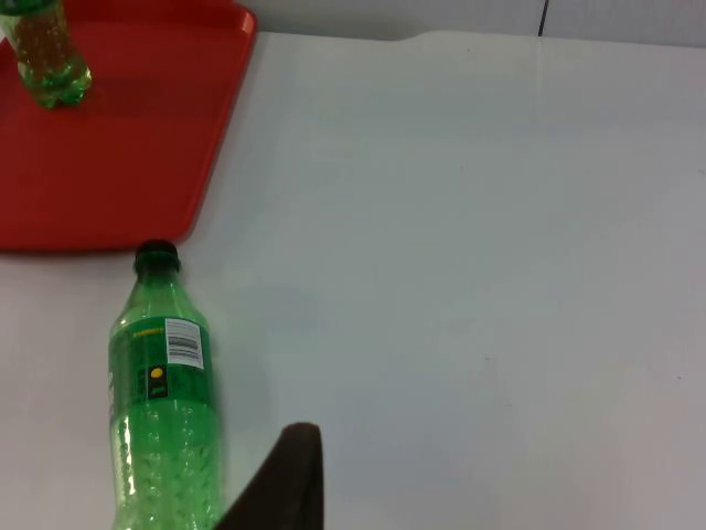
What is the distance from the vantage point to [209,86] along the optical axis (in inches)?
25.55

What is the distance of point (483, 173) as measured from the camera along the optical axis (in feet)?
1.876

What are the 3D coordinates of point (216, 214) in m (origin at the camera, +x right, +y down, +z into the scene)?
(-0.109, -0.056, 0.545)

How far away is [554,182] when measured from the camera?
56.3 cm

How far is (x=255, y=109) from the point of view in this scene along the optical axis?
0.633 metres

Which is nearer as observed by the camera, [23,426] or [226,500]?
[226,500]

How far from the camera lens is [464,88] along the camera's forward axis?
2.125 ft

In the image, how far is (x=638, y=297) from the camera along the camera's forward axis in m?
0.486

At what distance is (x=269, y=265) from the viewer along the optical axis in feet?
1.675

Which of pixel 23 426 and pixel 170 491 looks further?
pixel 23 426

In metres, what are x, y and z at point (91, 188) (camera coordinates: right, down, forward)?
(-0.216, -0.080, 0.561)

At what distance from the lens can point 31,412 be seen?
0.434m

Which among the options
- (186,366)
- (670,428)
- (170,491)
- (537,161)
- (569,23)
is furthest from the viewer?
(569,23)

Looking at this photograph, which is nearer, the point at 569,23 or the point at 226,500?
the point at 226,500

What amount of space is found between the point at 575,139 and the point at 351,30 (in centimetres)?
27.7

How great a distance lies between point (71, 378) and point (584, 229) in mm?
391

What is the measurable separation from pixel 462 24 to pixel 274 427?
48.4cm

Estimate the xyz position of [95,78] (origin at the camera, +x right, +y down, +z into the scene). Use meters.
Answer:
(-0.248, -0.199, 0.658)

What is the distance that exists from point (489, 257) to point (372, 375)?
138 mm

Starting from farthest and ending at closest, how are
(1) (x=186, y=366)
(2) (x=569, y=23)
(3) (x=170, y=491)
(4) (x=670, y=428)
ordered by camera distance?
(2) (x=569, y=23)
(4) (x=670, y=428)
(1) (x=186, y=366)
(3) (x=170, y=491)

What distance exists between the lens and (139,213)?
21.32 inches

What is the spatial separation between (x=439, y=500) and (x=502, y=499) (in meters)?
0.036

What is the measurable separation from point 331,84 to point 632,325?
0.361 metres
